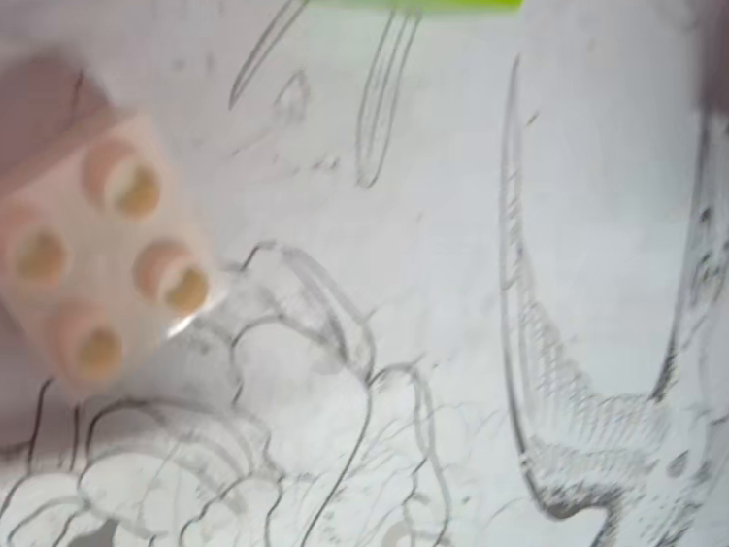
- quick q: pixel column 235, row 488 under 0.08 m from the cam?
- no
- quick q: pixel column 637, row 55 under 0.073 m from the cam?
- no
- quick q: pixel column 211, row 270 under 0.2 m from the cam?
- yes
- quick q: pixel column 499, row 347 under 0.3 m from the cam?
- yes
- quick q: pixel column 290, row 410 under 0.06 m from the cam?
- no
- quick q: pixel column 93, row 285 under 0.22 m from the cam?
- yes
